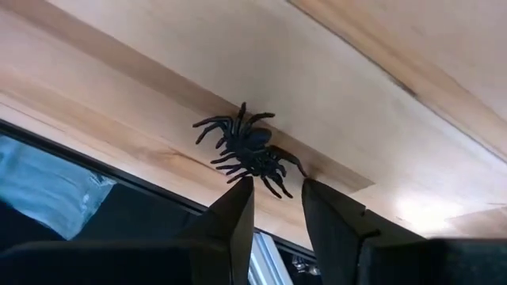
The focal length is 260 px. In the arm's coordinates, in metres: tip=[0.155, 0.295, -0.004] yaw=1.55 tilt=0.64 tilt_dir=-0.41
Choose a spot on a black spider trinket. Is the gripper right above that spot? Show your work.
Black spider trinket: pixel (253, 153)
Going straight down, the gripper lands at: (284, 182)
Offset right in the picture ≈ -0.013 m
Offset up in the picture ≈ 0.019 m
Picture right, in the arm's axes = (cos(yaw), sin(yaw)) = (cos(1.55), sin(1.55)) = (0.021, 1.000)
Picture up, in the arm's axes = (-sin(yaw), cos(yaw)) = (-1.000, 0.021)
Move = offset right * picture right + offset up * picture up = -0.013 * (0.021, 1.000) + 0.019 * (-1.000, 0.021) = (-0.019, -0.013) m
Goal = tip + move = (0.155, 0.295) + (-0.019, -0.013) = (0.136, 0.282) m
Distance to move = sqrt((-0.019)^2 + (-0.013)^2) = 0.023 m
Lined up (within 0.02 m)? 0.023 >= 0.02, so no
